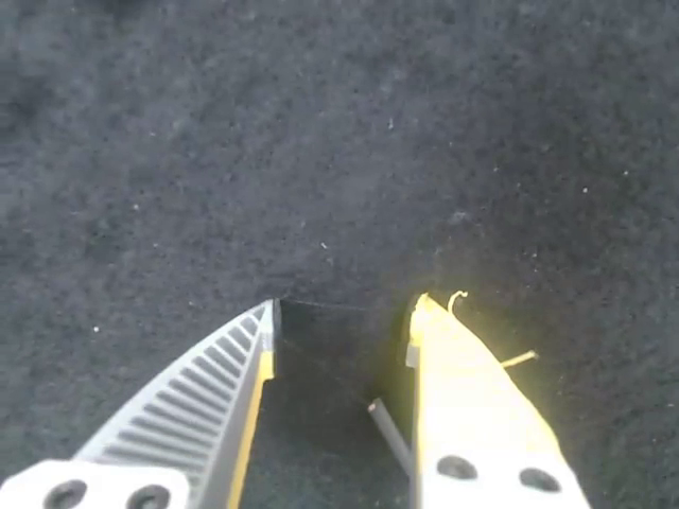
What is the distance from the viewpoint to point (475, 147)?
10.9 centimetres

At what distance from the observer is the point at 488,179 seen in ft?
0.364

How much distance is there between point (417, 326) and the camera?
0.364 ft

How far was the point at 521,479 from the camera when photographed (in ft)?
0.247

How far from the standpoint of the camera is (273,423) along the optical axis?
12.4 centimetres

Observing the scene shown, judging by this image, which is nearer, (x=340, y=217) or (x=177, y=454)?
(x=177, y=454)

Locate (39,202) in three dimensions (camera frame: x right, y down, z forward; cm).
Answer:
(-6.1, -1.0, 10.3)

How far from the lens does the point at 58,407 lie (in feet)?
0.377

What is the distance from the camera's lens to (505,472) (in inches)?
2.92

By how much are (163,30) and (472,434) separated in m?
0.095

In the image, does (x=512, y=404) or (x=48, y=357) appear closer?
(x=512, y=404)

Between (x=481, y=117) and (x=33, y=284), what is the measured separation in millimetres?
105

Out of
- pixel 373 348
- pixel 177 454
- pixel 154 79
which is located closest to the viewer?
pixel 177 454

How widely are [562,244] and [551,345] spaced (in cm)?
2.7

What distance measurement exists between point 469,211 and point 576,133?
0.029 meters

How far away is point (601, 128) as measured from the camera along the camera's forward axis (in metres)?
0.110

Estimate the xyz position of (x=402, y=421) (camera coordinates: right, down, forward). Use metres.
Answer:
(0.020, 0.045, 0.126)

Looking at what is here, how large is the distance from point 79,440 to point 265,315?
5.7 cm

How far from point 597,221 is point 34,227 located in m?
0.128

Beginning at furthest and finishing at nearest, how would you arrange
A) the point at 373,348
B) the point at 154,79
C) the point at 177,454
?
the point at 373,348 > the point at 154,79 > the point at 177,454

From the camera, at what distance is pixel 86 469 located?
0.068 meters

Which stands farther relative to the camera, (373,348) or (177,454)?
(373,348)

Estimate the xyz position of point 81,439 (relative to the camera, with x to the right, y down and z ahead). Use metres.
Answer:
(-0.060, 0.047, 0.118)
